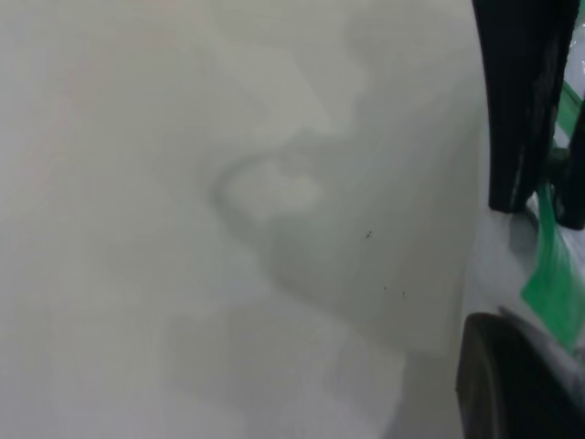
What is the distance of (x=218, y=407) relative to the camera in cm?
22.1

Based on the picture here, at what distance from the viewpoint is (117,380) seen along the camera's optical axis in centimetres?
23.0

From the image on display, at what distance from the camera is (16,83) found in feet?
1.016

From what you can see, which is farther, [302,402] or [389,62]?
[389,62]

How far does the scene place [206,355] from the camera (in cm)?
23.2

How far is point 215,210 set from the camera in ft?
0.865

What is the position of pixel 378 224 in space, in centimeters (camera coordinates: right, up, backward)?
(3.6, 0.1, -25.3)

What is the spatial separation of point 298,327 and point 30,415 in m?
0.112

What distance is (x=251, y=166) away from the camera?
10.78 inches

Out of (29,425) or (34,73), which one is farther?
(34,73)

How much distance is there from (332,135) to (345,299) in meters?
0.086

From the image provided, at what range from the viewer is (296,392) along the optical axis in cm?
22.0

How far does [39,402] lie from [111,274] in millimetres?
59

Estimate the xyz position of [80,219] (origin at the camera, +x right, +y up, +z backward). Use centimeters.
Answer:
(-10.3, 0.3, -26.7)

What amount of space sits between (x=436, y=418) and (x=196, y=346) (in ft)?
0.326

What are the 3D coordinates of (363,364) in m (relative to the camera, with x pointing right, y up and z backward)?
(0.026, -0.055, -0.222)

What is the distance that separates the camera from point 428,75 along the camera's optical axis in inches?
11.27

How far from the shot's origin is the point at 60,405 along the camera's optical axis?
226mm

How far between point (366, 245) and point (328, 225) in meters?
0.020

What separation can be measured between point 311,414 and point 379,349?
37 mm

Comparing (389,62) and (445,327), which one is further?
(389,62)
